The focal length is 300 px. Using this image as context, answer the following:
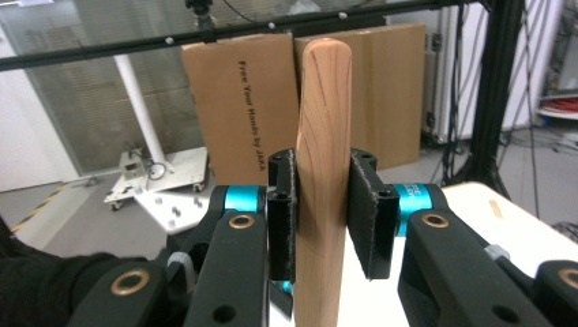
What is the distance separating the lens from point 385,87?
5.965 feet

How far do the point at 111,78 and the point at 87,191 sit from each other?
902mm

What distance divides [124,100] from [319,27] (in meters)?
1.602

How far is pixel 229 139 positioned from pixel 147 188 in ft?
2.349

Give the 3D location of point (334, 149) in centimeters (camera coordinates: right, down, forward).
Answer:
(1.4, -0.4, 9.3)

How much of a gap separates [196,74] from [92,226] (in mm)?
1179

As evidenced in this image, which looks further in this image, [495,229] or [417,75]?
[417,75]

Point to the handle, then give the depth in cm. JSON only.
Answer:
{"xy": [325, 102], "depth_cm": 9.0}

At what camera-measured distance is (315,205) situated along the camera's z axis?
0.099 metres

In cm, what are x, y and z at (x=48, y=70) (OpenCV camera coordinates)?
(-175.7, -67.8, 214.7)

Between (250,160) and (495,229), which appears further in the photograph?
(250,160)

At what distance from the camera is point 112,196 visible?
6.569 feet

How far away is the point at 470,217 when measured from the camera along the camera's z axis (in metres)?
0.537

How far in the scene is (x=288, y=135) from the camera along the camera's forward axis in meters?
1.919

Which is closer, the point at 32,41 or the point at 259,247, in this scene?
the point at 259,247

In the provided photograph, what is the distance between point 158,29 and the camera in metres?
2.142

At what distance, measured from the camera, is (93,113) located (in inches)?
91.39

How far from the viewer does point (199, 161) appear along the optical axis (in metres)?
2.366
